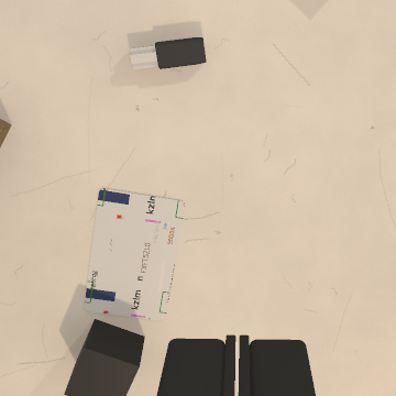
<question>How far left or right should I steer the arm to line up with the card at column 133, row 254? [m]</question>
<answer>From here, 0.069 metres to the left.</answer>
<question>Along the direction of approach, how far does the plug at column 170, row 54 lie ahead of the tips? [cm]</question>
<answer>Close to 22.8 centimetres.</answer>
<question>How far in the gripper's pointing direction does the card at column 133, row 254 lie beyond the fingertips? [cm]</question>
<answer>Roughly 23.5 centimetres ahead of the tips.</answer>
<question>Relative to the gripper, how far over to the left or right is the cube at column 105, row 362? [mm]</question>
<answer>83 millimetres to the left or so.</answer>
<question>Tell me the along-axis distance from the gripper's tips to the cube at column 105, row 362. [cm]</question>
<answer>The cube at column 105, row 362 is 19.9 centimetres ahead.</answer>
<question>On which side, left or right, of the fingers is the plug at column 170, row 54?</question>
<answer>It's left for the plug at column 170, row 54.</answer>
